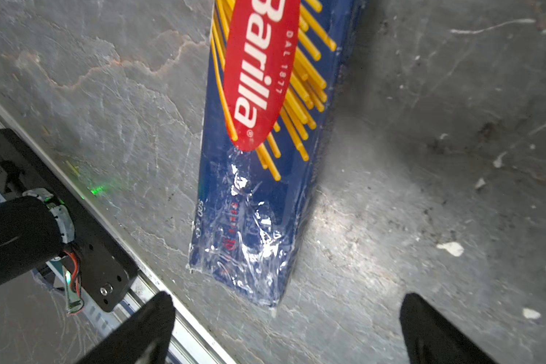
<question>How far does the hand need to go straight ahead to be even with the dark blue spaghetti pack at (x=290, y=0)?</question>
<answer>61 millimetres</answer>
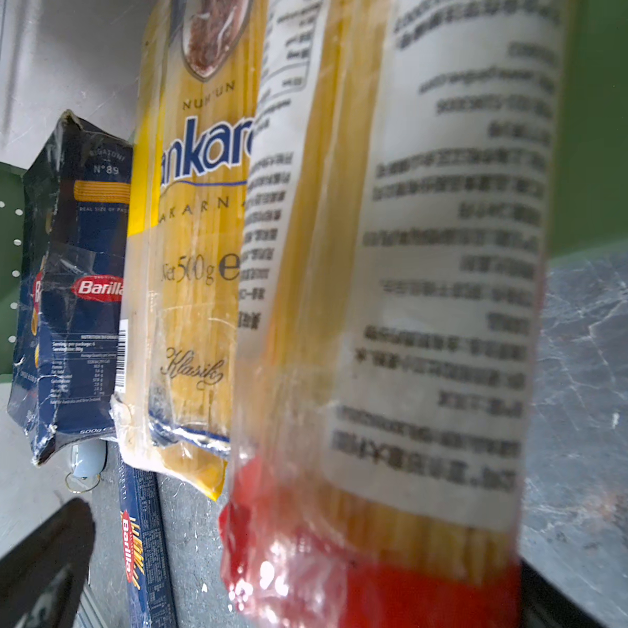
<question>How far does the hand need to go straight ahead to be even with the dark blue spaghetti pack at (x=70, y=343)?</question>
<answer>118 millimetres</answer>
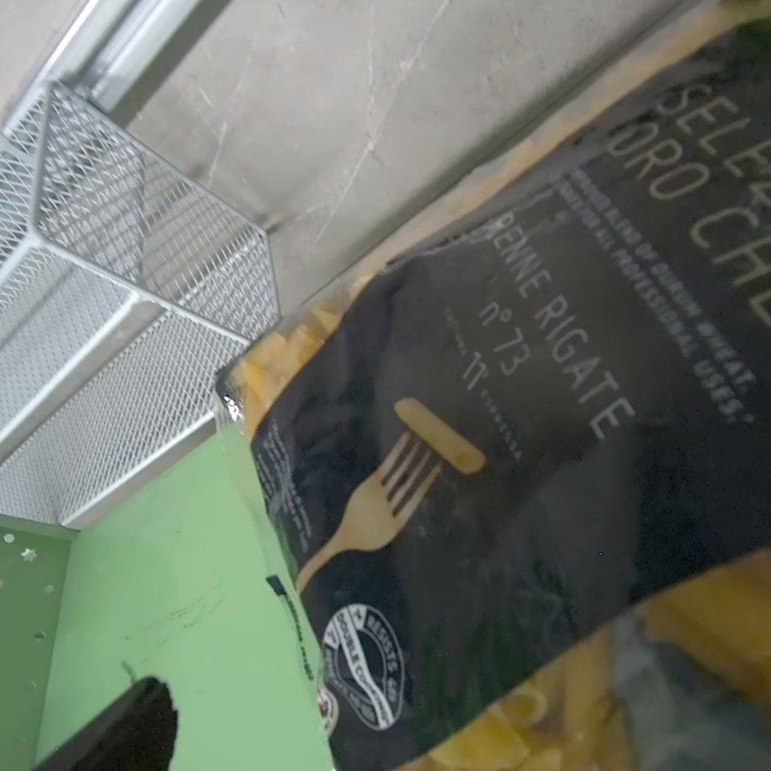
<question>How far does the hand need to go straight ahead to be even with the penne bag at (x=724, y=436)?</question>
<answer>20 millimetres</answer>
